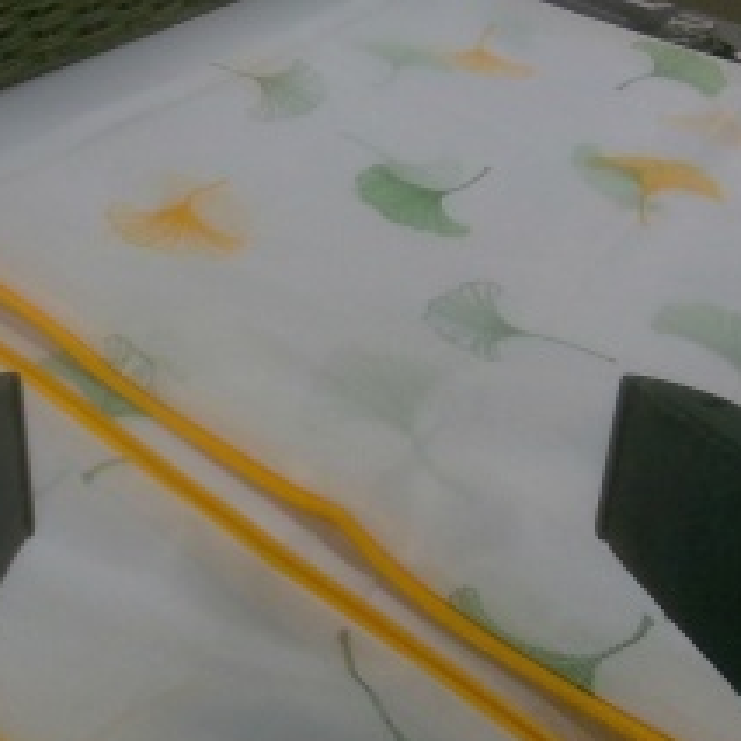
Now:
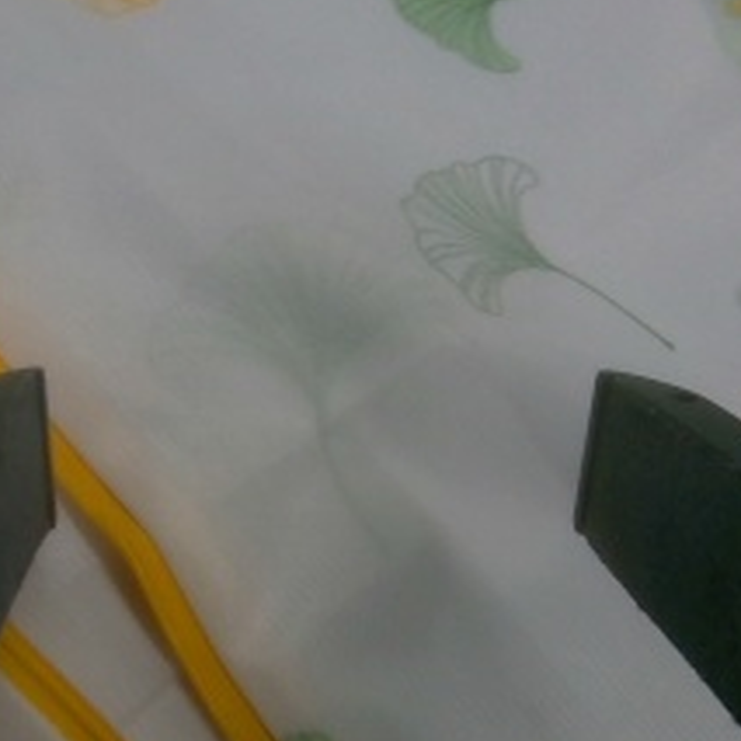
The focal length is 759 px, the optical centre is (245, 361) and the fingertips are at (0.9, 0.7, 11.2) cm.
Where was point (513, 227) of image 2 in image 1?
[494, 317]
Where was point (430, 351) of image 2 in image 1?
[466, 390]
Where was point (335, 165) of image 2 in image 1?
[376, 305]
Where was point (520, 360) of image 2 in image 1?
[522, 385]
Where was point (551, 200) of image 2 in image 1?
[513, 298]
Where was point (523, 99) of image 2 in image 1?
[477, 246]
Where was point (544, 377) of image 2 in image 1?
[540, 392]
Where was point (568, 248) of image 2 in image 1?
[532, 321]
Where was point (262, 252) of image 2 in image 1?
[351, 358]
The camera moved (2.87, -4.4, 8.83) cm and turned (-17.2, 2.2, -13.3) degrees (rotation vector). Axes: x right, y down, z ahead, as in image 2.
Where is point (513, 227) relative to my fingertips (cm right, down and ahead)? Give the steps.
In image 1: (494, 317)
Lens distortion: small
Without the rotation = (494, 317) rotated by (17.2, -2.2, 13.3) degrees = (505, 141)
Disparity in y = 141 − 227 = -86 px
Pixels from centre = 141 − 361 = -220 px
Depth = (focal length × move down − pixels from centre × move ahead) / disparity = (759 × (-4.4) − (-220) × 8.83) / (-86) = (-3339.6 − (-1942.6)) / (-86) = -1397 / (-86) = 16.2 cm
Right of the camera = (x − centre x) × depth / focal length = (513 − 245) × 16.2 / 759 = 5.7 cm
Down from the camera = (y − centre y) × depth / focal length = (227 − 361) × 16.2 / 759 = -2.9 cm
From the fingertips = (right, down, depth) − fingertips = (5.7, -2.9, 16.2) − (0.9, 0.7, 11.2) = (4.8, -3.6, 5.0) cm
Is that point where the fingertips would close? no
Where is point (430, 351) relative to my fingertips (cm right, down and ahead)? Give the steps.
In image 1: (466, 390)
Lens distortion: small
Without the rotation = (466, 390) rotated by (17.2, -2.2, 13.3) degrees = (454, 209)
Disparity in y = 209 − 351 = -142 px
Pixels from centre = 209 − 361 = -152 px
Depth = (focal length × move down − pixels from centre × move ahead) / disparity = (759 × (-4.4) − (-152) × 8.83) / (-142) = (-3339.6 − (-1342.16)) / (-142) = -1997.44 / (-142) = 14.1 cm
Right of the camera = (x − centre x) × depth / focal length = (430 − 245) × 14.1 / 759 = 3.4 cm
Down from the camera = (y − centre y) × depth / focal length = (351 − 361) × 14.1 / 759 = -0.2 cm
From the fingertips = (right, down, depth) − fingertips = (3.4, -0.2, 14.1) − (0.9, 0.7, 11.2) = (2.5, -0.9, 2.9) cm
Is that point where the fingertips would close? no
